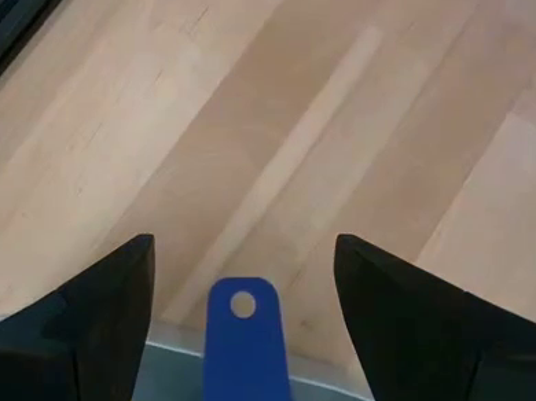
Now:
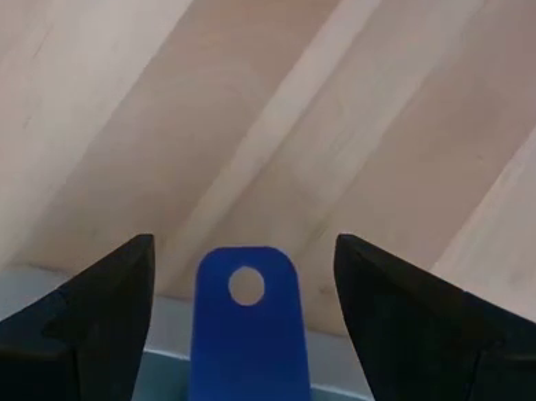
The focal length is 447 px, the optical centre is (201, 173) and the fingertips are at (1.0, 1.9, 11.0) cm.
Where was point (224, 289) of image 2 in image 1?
[227, 306]
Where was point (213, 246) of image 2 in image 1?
[219, 278]
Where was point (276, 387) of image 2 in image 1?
[266, 378]
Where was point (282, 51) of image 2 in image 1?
[268, 141]
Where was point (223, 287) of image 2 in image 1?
[226, 304]
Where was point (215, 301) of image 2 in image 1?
[220, 315]
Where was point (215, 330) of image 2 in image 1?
[222, 336]
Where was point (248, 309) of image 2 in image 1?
[244, 321]
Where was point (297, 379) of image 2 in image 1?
[279, 374]
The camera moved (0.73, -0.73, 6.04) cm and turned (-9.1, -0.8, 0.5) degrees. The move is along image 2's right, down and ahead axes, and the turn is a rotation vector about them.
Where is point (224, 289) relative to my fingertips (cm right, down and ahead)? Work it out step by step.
Same point in image 1: (227, 306)
Lens distortion: small
Corrected for the turn = (227, 306) rotated by (9.1, 0.8, -0.5) degrees = (233, 231)
Parallax in y = 231 - 289 = -58 px
Pixels from centre = 231 - 173 = 58 px
Depth = (focal length · move down - pixels from centre · move ahead) / parallax = (447 · (-0.73) - 58 · 6.04) / (-58) = (-326.31 - 350.32) / (-58) = -676.63 / (-58) = 11.7 cm
Right of the camera = (x - centre x) · depth / focal length = (224 - 201) · 11.7 / 447 = 0.6 cm
Down from the camera = (y - centre y) · depth / focal length = (289 - 173) · 11.7 / 447 = 3.0 cm
Offset = (right, down, depth) - fingertips = (0.6, 3.0, 11.7) - (1.0, 1.9, 11.0) = (-0.4, 1.1, 0.7) cm
If I closed now, would that point be between the fingertips? maybe
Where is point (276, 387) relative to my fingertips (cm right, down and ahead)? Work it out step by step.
Same point in image 1: (266, 378)
Lens distortion: small
Corrected for the turn = (266, 378) rotated by (9.1, 0.8, -0.5) degrees = (270, 297)
Parallax in y = 297 - 387 = -90 px
Pixels from centre = 297 - 173 = 124 px
Depth = (focal length · move down - pixels from centre · move ahead) / parallax = (447 · (-0.73) - 124 · 6.04) / (-90) = (-326.31 - 748.96) / (-90) = -1075.27 / (-90) = 11.9 cm
Right of the camera = (x - centre x) · depth / focal length = (276 - 201) · 11.9 / 447 = 2.0 cm
Down from the camera = (y - centre y) · depth / focal length = (387 - 173) · 11.9 / 447 = 5.7 cm
Offset = (right, down, depth) - fingertips = (2.0, 5.7, 11.9) - (1.0, 1.9, 11.0) = (1.0, 3.8, 0.9) cm
If I closed now, would that point be between the fingertips? no
